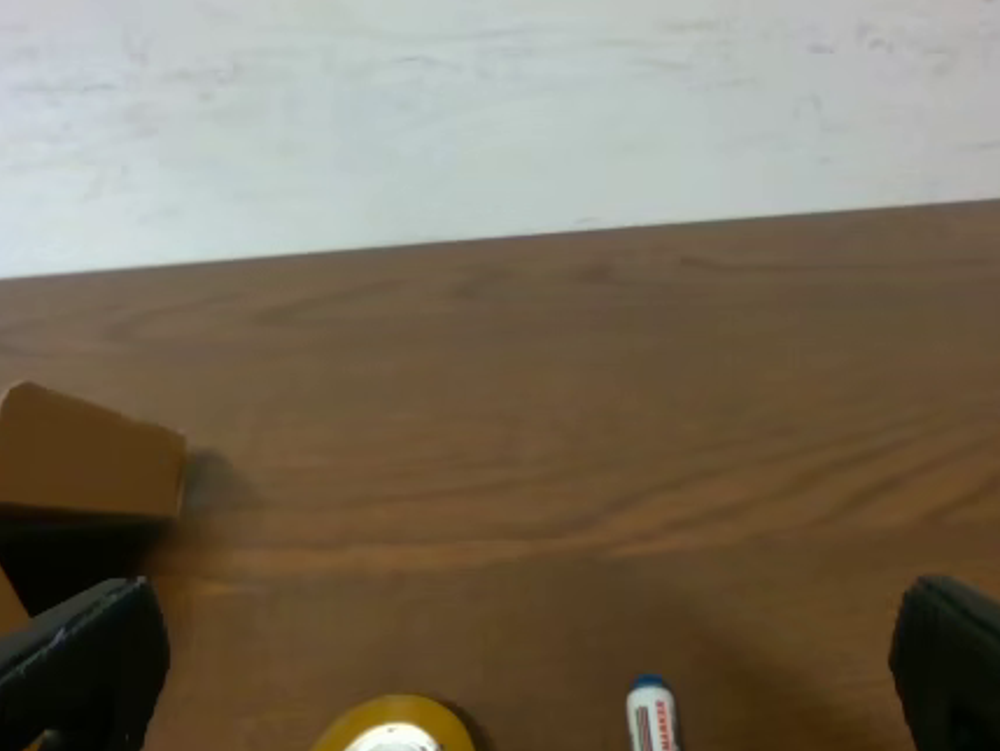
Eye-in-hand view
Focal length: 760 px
**Compute the lateral displacement of the blue-tipped marker @ (651, 740) from the center of the fingertips.
A: 3.9 cm right B: 3.9 cm left**
A

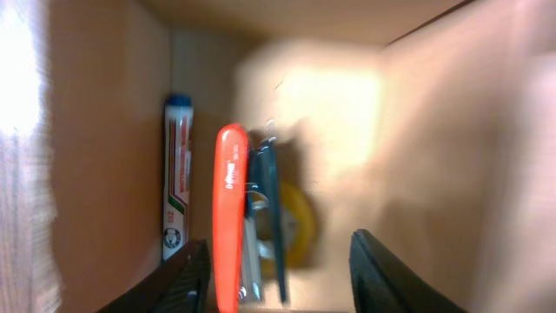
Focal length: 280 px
**Compute the lateral displacement of the blue-capped marker from the center of the fingertips.
A: 5.9 cm right B: 5.9 cm left**
B

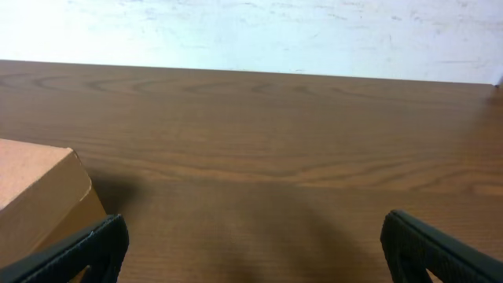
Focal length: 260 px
**Compute the lateral displacement of the container @ (35, 197) from the center of the fingertips.
A: 14.1 cm right B: 14.1 cm left**
B

